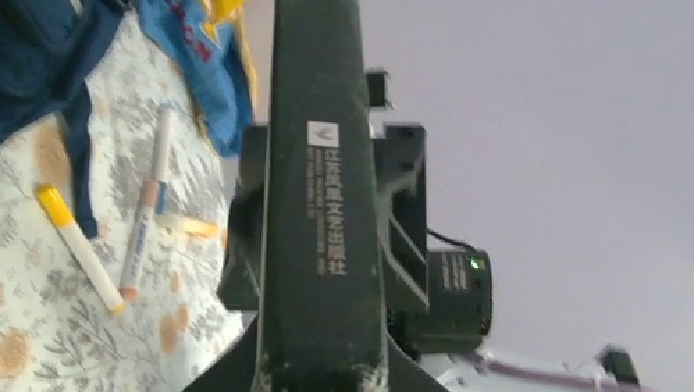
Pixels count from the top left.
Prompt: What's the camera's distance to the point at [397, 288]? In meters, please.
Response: 0.243 meters.

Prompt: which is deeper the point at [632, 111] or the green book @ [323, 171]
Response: The point at [632, 111].

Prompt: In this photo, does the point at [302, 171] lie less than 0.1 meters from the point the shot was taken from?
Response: Yep.

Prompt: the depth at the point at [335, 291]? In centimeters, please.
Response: 7.0 centimeters.

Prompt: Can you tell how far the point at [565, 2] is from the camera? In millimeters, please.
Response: 800 millimeters.

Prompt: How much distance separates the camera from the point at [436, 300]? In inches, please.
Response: 14.0 inches.

